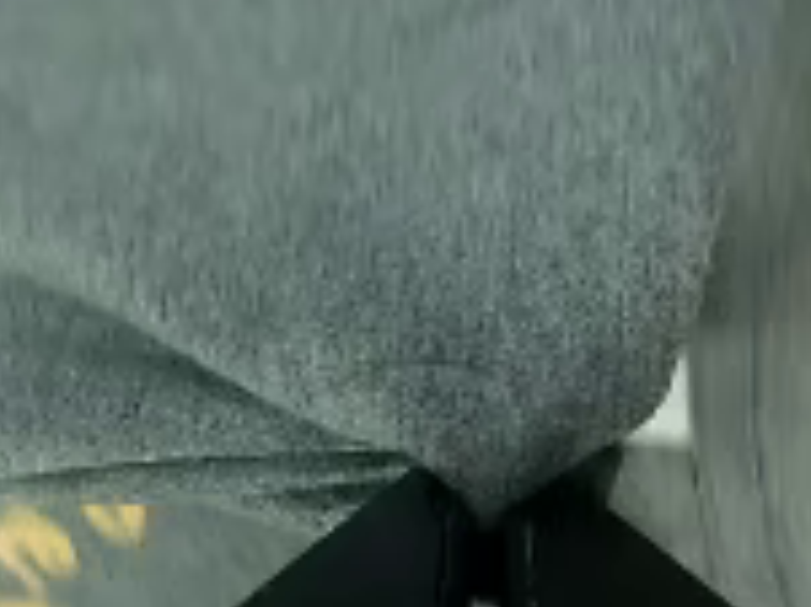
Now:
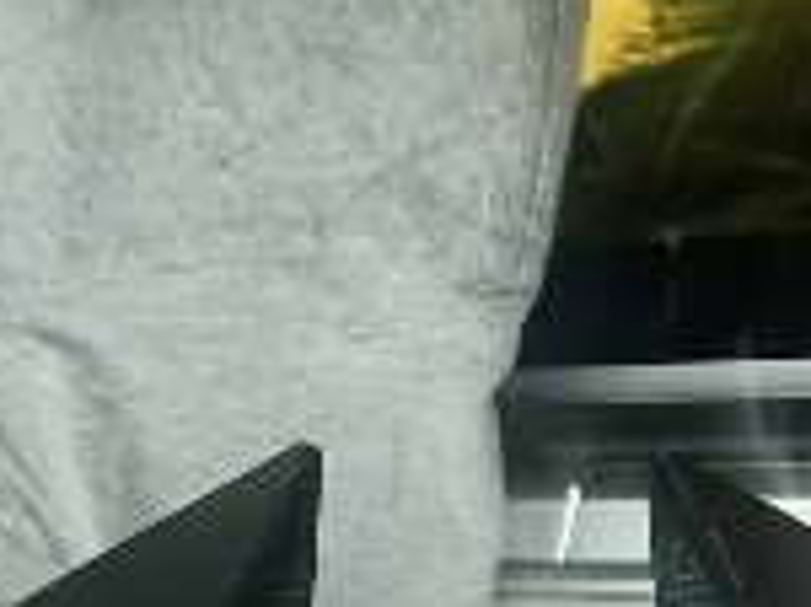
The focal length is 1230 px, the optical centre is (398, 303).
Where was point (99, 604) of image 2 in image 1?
on the gripper
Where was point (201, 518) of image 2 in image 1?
on the gripper
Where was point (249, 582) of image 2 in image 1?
on the gripper
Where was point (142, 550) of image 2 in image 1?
on the gripper
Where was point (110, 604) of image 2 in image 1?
on the gripper
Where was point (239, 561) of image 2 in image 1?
on the gripper
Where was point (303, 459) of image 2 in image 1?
on the gripper
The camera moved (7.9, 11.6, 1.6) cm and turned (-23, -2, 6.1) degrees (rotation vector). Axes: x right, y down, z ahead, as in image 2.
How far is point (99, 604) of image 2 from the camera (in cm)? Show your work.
Same point in image 1: it moves with the camera, so can't triangulate
Estimated depth ≈ 11.6 cm
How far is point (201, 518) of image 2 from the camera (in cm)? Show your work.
Same point in image 1: it moves with the camera, so can't triangulate
Estimated depth ≈ 13.8 cm
